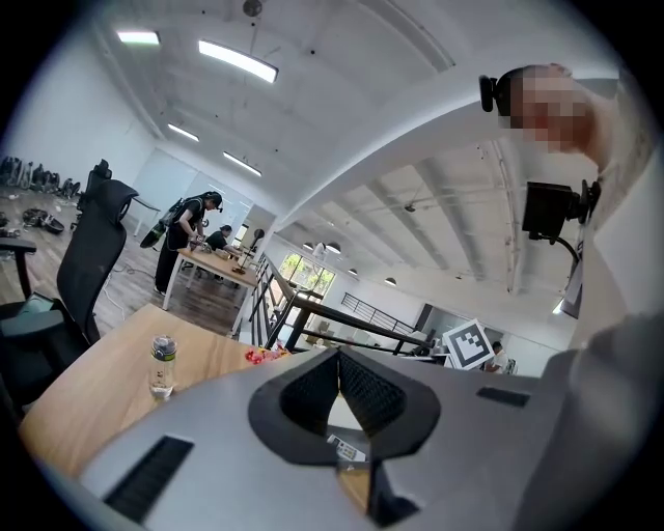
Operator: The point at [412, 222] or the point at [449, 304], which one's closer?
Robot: the point at [412, 222]
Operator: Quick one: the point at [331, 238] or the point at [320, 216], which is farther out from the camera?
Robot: the point at [331, 238]
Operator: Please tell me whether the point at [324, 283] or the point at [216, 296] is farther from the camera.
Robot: the point at [324, 283]
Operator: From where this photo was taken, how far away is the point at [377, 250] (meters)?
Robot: 6.39 m
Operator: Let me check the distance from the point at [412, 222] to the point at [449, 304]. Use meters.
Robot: 3.56 m
